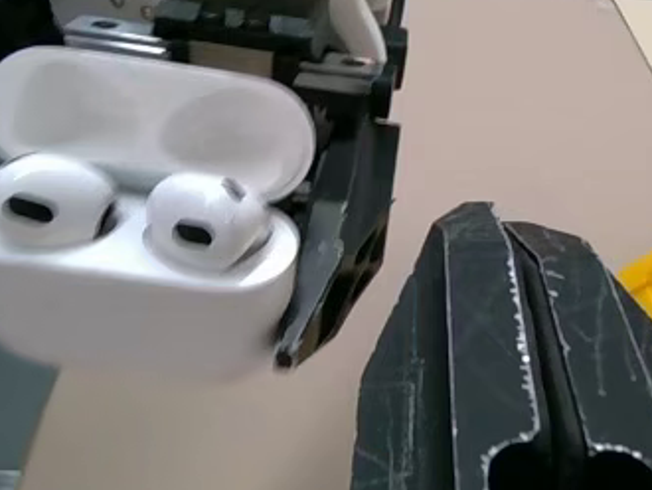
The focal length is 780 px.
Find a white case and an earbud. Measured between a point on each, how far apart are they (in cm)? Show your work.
White case: at (97, 305), depth ≈ 12.4 cm
Earbud: at (208, 220), depth ≈ 11.6 cm
Offset across the image ≈ 2.4 cm
Depth offset = 12.4 − 11.6 = 0.8 cm
Straight-line distance = √(offset across the image² + depth offset²) = √(2.4² + 0.8²) = 2.5 cm
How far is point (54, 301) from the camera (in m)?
0.123
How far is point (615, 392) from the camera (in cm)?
6.3
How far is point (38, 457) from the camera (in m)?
0.318
